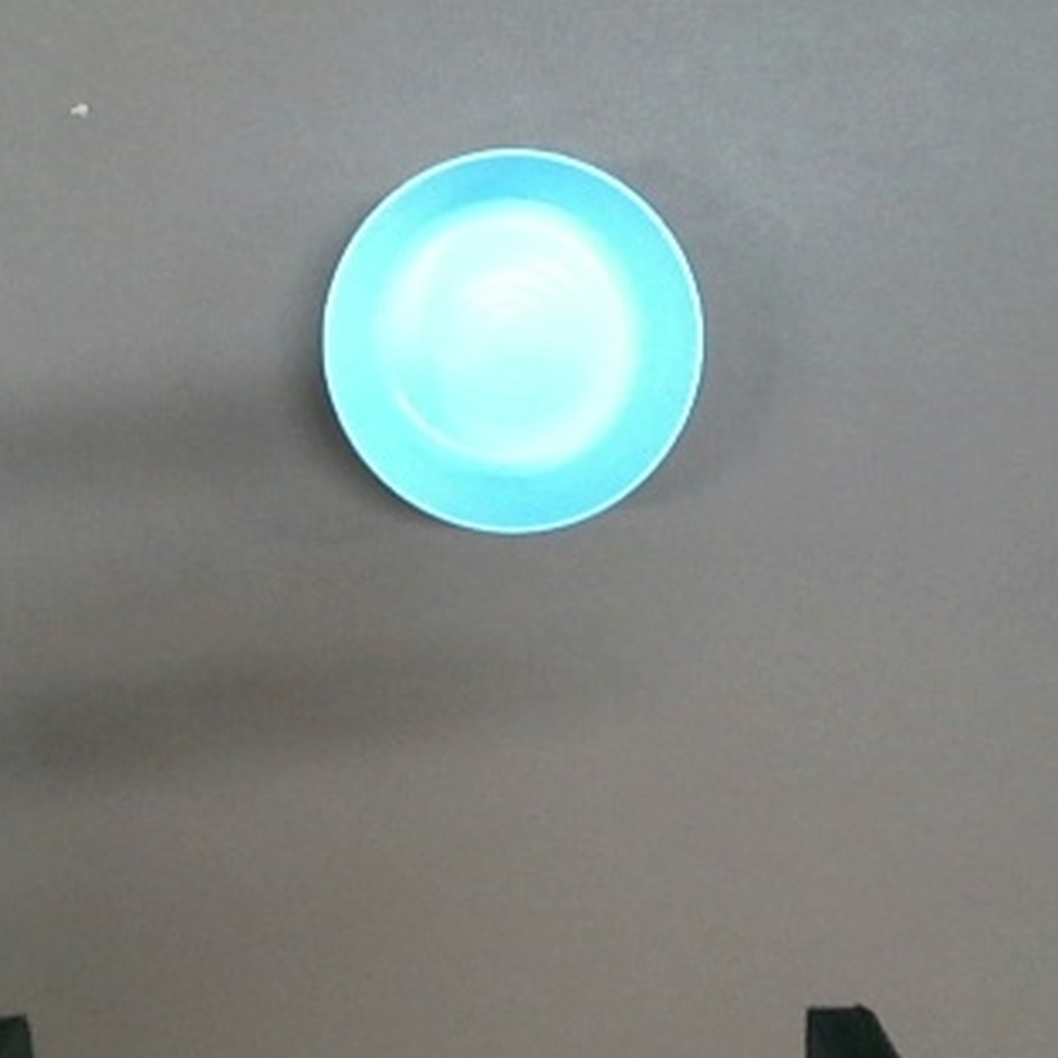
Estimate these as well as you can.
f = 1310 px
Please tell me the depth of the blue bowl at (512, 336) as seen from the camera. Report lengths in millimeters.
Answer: The depth is 451 mm.
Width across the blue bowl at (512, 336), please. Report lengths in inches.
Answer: 4.8 in, roughly.
